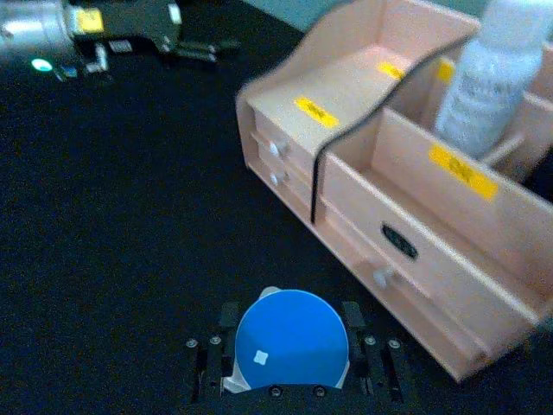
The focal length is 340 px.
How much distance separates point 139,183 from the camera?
365 mm

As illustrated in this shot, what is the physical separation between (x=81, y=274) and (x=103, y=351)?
7.7cm

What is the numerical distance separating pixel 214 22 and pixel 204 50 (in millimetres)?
381

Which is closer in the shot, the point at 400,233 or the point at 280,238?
the point at 400,233

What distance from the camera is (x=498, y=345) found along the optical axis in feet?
0.633

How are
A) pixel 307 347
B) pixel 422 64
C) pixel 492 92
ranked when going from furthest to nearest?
pixel 422 64 → pixel 492 92 → pixel 307 347

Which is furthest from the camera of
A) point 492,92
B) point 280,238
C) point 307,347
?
point 280,238

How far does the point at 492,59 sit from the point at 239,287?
0.770 feet

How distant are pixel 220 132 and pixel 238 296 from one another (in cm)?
21.9

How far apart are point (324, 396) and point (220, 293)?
18.8 cm

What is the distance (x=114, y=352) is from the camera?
0.831 ft

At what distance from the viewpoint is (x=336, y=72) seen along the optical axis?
0.339m

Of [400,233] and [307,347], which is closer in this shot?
[307,347]

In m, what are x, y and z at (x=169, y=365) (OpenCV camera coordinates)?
(-0.076, 0.115, 0.246)

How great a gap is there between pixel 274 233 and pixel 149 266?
0.115 metres

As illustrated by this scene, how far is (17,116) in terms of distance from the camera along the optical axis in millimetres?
454

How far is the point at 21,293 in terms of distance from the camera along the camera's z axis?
287 mm

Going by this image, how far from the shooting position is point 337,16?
1.044 ft

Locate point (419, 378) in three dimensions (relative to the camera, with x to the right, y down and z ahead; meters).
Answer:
(0.100, 0.118, 0.233)

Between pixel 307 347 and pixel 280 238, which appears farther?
pixel 280 238

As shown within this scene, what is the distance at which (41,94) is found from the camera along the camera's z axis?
487mm

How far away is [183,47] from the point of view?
12.42 inches

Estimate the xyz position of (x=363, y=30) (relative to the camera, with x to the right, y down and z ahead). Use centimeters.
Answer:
(9.2, -18.3, 34.8)
